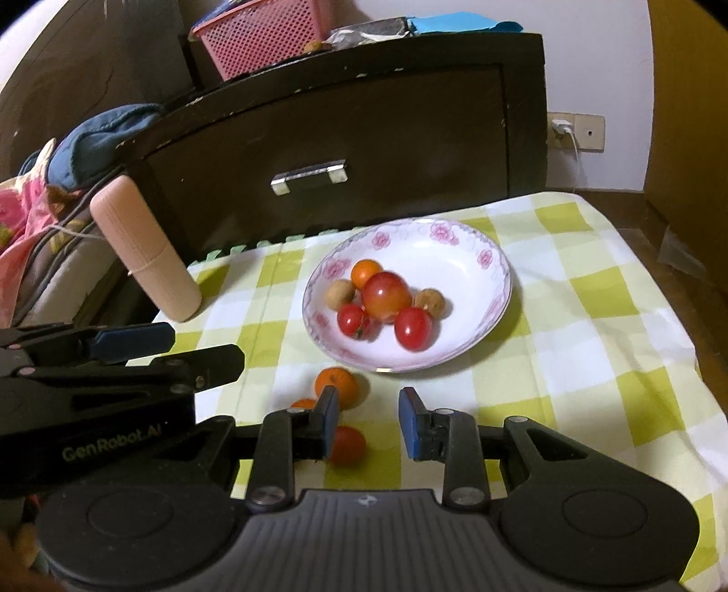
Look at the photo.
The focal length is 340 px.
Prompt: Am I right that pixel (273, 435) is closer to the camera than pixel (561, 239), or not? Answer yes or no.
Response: yes

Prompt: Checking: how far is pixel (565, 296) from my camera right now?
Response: approximately 26.8 cm

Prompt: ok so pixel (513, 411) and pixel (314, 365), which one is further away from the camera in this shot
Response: pixel (314, 365)

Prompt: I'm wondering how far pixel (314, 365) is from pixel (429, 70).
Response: approximately 30.8 cm

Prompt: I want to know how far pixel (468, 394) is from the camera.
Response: approximately 24.2 cm

